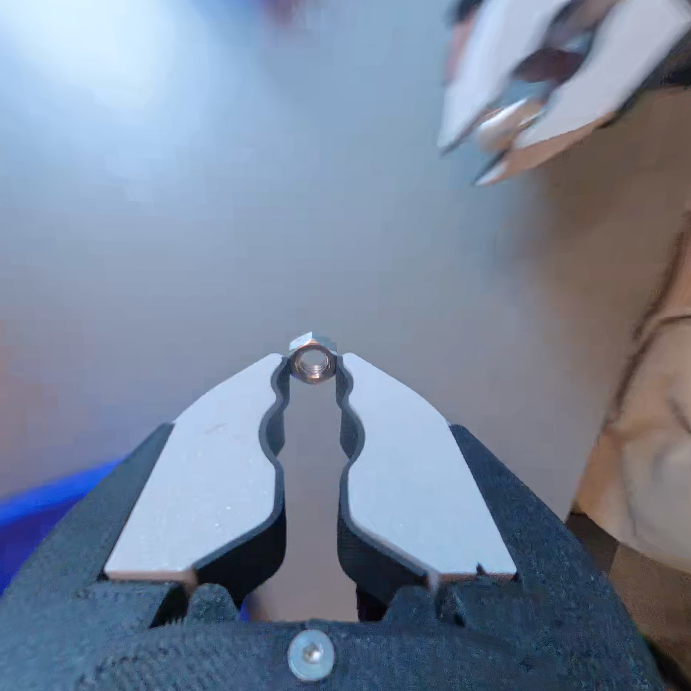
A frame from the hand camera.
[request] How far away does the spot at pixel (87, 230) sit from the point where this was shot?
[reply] 28.1 cm
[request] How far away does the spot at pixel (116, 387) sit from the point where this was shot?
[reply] 29.3 cm
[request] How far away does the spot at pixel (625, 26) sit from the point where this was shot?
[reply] 18.7 cm
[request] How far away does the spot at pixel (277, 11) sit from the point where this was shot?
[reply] 29.0 cm
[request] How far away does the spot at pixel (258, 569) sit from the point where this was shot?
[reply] 6.7 cm
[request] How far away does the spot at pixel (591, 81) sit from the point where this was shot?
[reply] 19.0 cm
